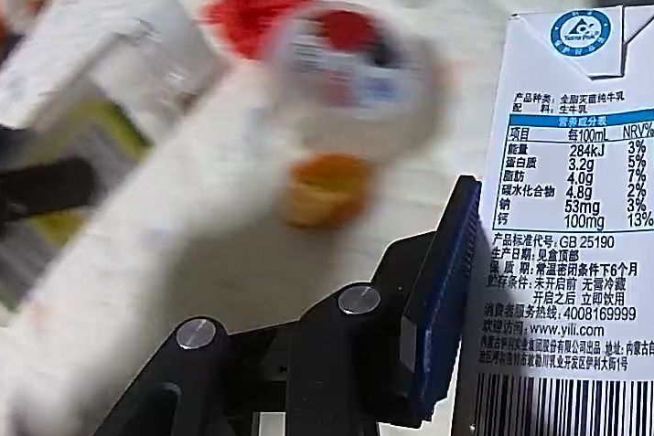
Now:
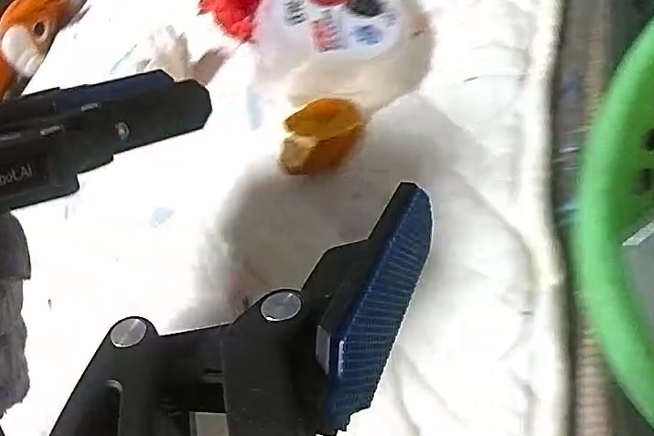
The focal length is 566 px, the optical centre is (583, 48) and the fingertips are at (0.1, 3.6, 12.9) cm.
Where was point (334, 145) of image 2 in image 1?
[336, 204]
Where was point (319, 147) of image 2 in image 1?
[321, 204]
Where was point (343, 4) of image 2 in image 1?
[359, 51]
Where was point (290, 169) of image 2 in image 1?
[289, 221]
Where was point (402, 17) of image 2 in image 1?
[421, 70]
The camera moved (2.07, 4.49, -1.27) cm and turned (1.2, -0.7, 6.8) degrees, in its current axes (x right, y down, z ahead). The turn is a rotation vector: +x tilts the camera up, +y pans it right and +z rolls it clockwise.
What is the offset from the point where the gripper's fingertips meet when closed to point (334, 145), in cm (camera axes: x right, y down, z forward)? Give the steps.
In image 1: (336, 204)
Lens distortion: too large to triangulate
Depth by eye ≈ 25.5 cm
Right of the camera ≈ -12.2 cm
Down from the camera ≈ 4.7 cm
Offset = (right, down, depth) − fingertips = (-12.2, 4.7, 25.5) − (0.1, 3.6, 12.9) = (-12.3, 1.1, 12.6) cm
Between the fingers? no
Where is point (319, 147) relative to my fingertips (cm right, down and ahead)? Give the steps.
In image 1: (321, 204)
Lens distortion: too large to triangulate
Depth by eye ≈ 25.0 cm
Right of the camera ≈ -12.8 cm
Down from the camera ≈ 4.8 cm
Offset = (right, down, depth) − fingertips = (-12.8, 4.8, 25.0) − (0.1, 3.6, 12.9) = (-12.9, 1.2, 12.1) cm
Between the fingers? no
